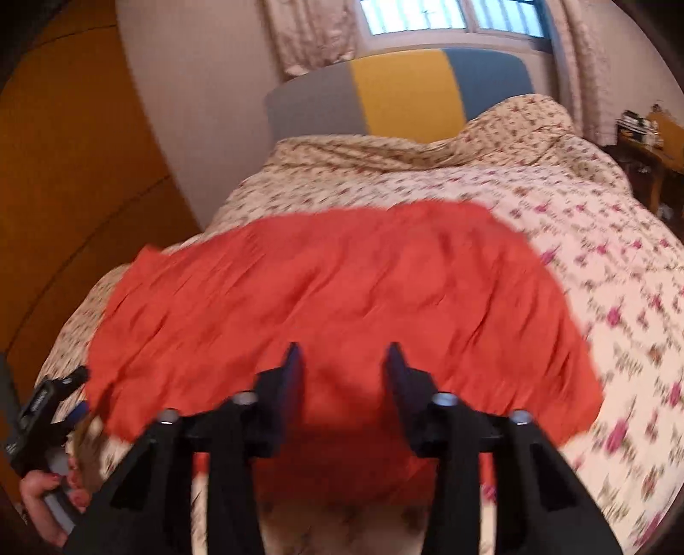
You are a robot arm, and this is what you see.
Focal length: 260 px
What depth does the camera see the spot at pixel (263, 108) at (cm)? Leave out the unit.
112.6
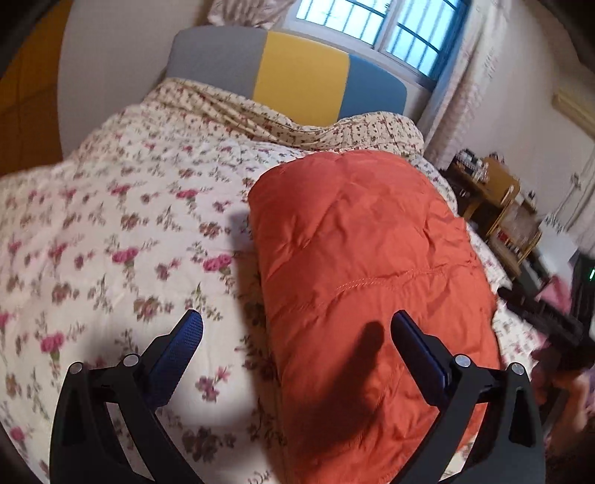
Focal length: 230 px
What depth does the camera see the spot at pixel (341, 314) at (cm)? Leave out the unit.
12.3
